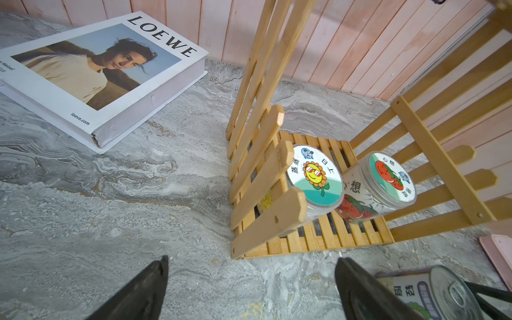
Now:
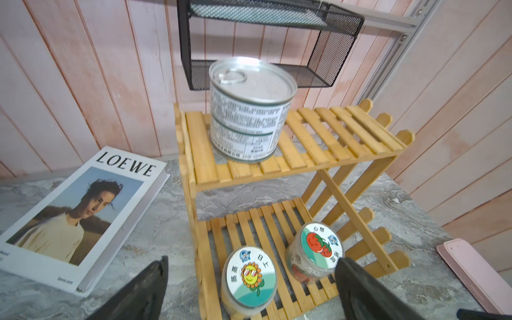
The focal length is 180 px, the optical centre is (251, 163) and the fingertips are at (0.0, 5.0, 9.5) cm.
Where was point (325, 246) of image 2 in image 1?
[395, 179]
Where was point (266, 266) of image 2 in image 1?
[331, 172]
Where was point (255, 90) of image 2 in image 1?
out of view
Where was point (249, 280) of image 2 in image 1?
[312, 178]
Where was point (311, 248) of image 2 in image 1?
[381, 176]
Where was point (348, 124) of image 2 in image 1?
out of view
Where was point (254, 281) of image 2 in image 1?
[318, 181]
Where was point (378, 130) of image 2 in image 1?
out of view
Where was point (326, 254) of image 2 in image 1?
[397, 187]
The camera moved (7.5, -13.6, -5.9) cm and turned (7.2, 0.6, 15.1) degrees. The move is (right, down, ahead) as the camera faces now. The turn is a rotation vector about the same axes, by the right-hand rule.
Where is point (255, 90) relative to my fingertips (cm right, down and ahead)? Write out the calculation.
Same point in image 1: out of view, so can't triangulate
Estimated depth ≈ 13.7 cm
Right of the camera ≈ 0.3 cm
Down from the camera ≈ -5.2 cm
Offset = (right, down, depth) - fingertips = (0.3, -5.2, 13.7) - (0.0, 5.0, 9.5) = (0.3, -10.2, 4.2) cm
If I closed now, would that point be between the fingertips? no
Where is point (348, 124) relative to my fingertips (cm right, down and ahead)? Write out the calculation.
Same point in image 1: out of view, so can't triangulate
Estimated depth ≈ 25.6 cm
Right of the camera ≈ 13.8 cm
Down from the camera ≈ -5.2 cm
Offset = (right, down, depth) - fingertips = (13.8, -5.2, 25.6) - (0.0, 5.0, 9.5) = (13.8, -10.2, 16.1) cm
If I closed now, would that point be between the fingertips? no
